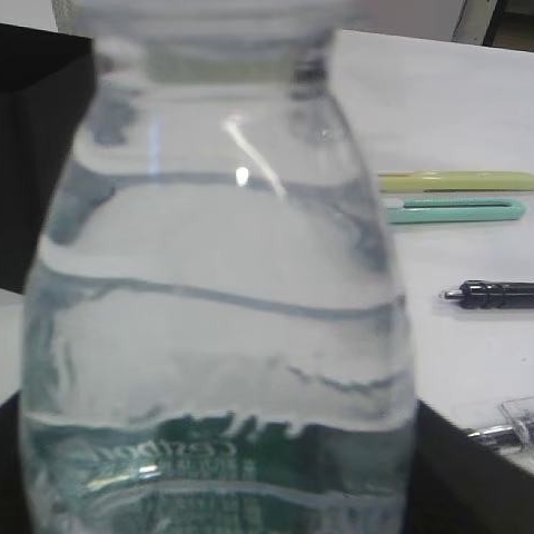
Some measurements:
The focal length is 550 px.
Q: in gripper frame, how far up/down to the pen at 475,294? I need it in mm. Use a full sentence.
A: The up/down move of the end effector in its own frame that lines it up with the pen at 475,294 is 41 millimeters down.
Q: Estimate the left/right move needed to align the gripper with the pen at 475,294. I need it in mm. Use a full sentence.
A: The horizontal offset in the image from the tool tip to the pen at 475,294 is 127 millimeters to the right.
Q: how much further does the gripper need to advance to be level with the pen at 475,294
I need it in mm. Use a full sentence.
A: Along the gripper's pointing direction, the pen at 475,294 lies ahead of the fingertips by 136 millimeters.
